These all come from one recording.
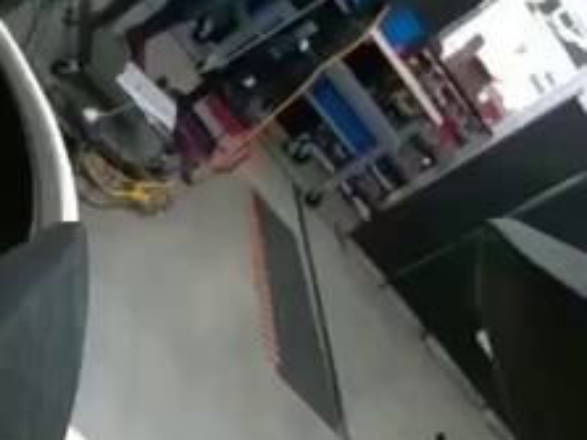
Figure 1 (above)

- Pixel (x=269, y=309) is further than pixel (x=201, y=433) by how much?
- Pixel (x=269, y=309) sits 1.13 m further back.
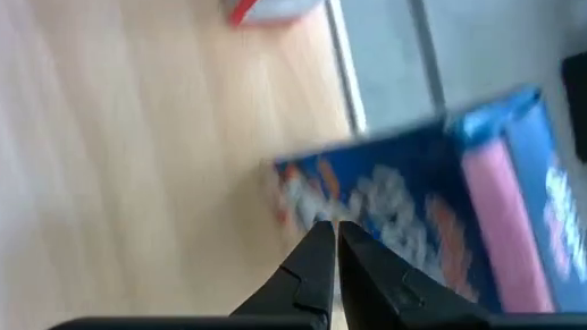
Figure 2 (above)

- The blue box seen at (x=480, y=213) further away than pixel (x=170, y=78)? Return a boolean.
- False
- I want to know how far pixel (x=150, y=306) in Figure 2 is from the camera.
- It's roughly 0.16 m from the lens.
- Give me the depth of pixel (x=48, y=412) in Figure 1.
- It's about 0.09 m away.
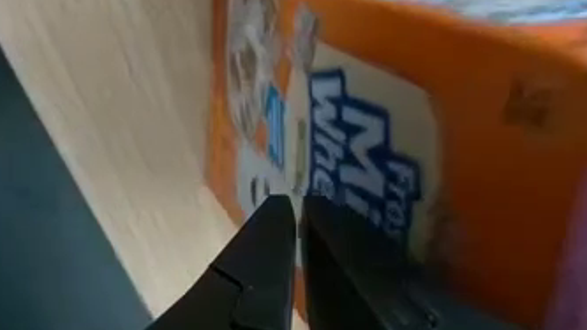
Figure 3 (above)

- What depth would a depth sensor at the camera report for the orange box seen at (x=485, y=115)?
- 0.08 m.
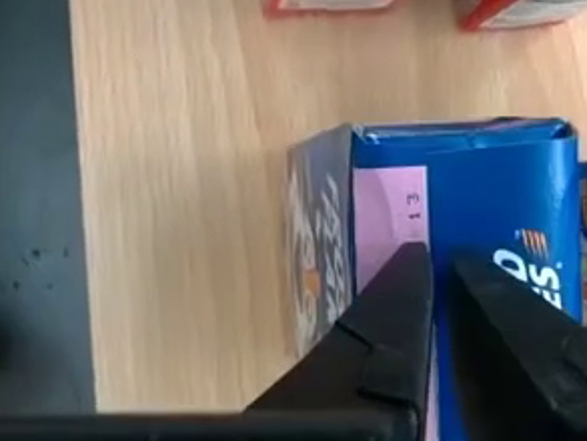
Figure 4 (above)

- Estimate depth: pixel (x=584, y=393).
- Around 0.06 m.
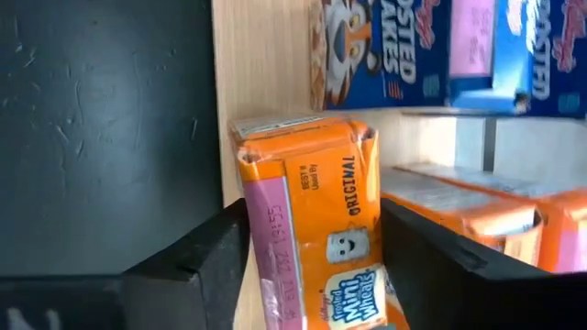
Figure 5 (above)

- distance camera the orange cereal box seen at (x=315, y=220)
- Maybe 0.09 m.
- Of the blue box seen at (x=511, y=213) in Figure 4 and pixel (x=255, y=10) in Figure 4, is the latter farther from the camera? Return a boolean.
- True
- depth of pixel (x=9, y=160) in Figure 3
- I'd estimate 0.19 m.
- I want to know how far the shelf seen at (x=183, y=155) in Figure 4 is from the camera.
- I'd estimate 0.22 m.
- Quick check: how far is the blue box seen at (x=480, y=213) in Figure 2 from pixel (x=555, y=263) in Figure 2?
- 0.03 m
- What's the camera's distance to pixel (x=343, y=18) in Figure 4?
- Roughly 0.23 m.
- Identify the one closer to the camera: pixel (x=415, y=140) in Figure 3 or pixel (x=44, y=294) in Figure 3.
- The closer one is pixel (x=415, y=140) in Figure 3.
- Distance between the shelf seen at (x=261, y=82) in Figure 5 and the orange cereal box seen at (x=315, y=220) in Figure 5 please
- 0.13 m
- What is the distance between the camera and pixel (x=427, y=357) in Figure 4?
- Roughly 0.08 m from the viewpoint.
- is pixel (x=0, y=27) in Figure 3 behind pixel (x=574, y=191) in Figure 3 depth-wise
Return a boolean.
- True
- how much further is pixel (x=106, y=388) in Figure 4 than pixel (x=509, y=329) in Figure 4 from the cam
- The gap is 0.15 m.
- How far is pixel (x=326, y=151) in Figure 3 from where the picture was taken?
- I'd say 0.11 m.
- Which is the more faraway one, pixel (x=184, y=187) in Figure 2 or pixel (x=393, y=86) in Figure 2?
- Pixel (x=393, y=86) in Figure 2 is deeper.
